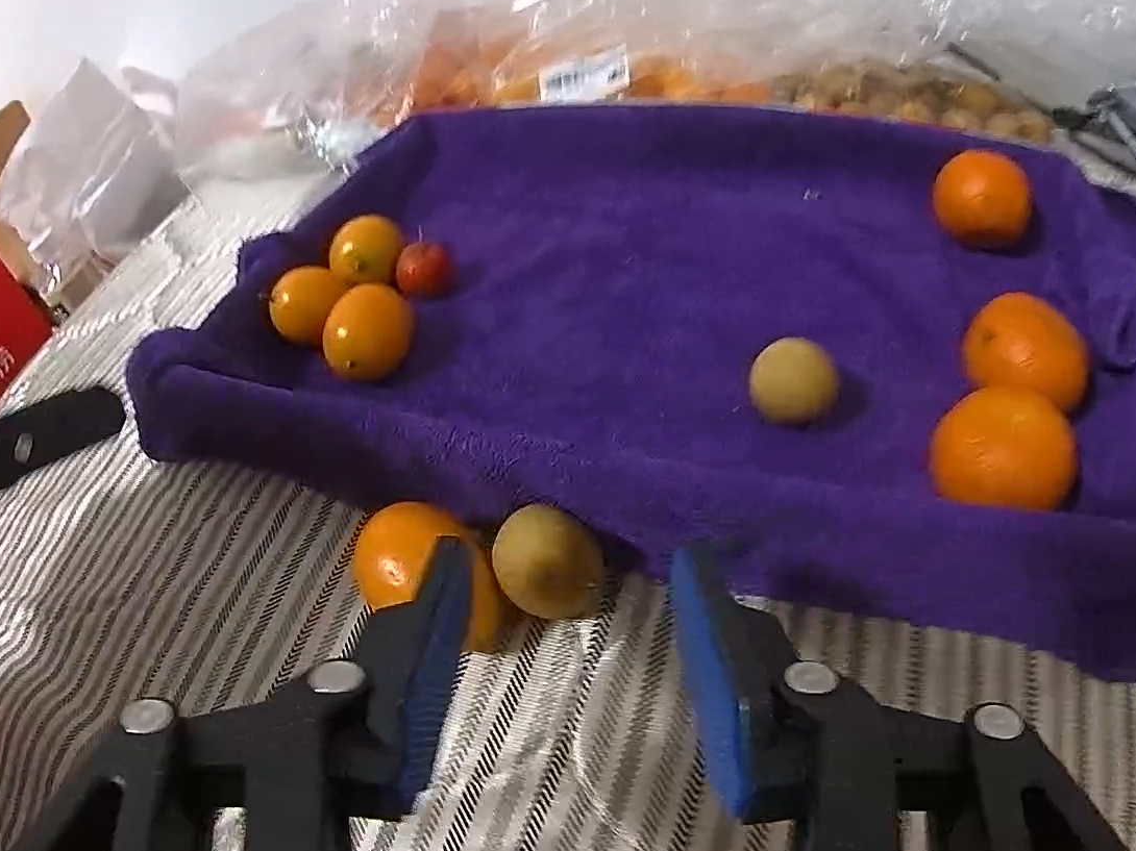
What's the minimum gripper opening that fits around the pale yellow-green fruit @ (x=545, y=559)?
roughly 2.8 centimetres
closer to camera: the purple towel @ (x=632, y=249) or the pale yellow-green fruit @ (x=545, y=559)?
That's the pale yellow-green fruit.
Based on this photo, what's the distance between the purple towel @ (x=632, y=249) and the small yellow fruit @ (x=794, y=376)?
Just about 10.8 centimetres.
Say the depth of the orange fruit @ (x=1003, y=447).
Depth: 13.0 centimetres.
